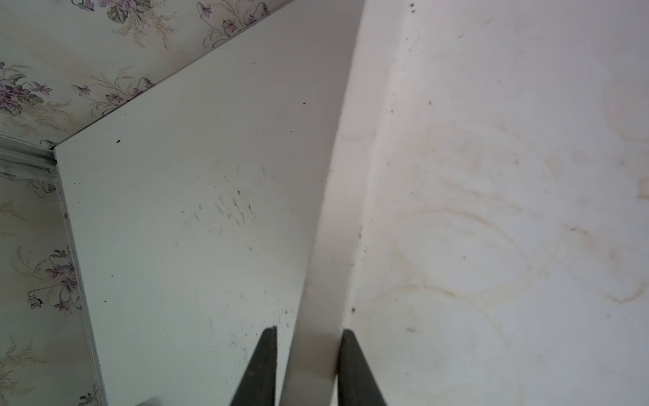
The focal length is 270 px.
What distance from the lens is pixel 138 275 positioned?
0.403 metres

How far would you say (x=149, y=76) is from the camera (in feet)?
1.461

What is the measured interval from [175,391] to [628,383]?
17.58 inches

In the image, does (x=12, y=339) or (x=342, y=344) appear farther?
(x=12, y=339)

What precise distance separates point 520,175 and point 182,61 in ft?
1.678

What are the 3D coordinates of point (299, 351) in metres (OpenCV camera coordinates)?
(-0.008, 0.040, 0.082)

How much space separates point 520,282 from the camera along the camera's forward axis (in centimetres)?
12.0

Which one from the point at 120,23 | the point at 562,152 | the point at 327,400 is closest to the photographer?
the point at 327,400

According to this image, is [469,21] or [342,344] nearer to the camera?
[342,344]

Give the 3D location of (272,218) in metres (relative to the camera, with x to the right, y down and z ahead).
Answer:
(-0.074, 0.019, 0.382)

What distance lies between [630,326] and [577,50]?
11.0cm

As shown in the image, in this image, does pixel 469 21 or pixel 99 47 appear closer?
pixel 469 21

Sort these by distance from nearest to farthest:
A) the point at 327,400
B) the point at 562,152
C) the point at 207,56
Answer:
the point at 327,400
the point at 562,152
the point at 207,56

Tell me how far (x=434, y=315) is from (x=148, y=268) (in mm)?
423

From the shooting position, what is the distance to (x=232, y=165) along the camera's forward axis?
402 mm

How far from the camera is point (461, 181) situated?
4.93 inches

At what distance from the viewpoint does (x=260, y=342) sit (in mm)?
87

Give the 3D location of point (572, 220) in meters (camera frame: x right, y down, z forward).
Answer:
(0.103, 0.006, 0.122)

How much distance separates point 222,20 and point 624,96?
0.480 m

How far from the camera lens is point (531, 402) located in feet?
0.373

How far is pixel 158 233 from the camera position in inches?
15.99

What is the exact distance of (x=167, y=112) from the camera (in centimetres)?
43.0

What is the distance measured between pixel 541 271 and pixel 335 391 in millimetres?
97
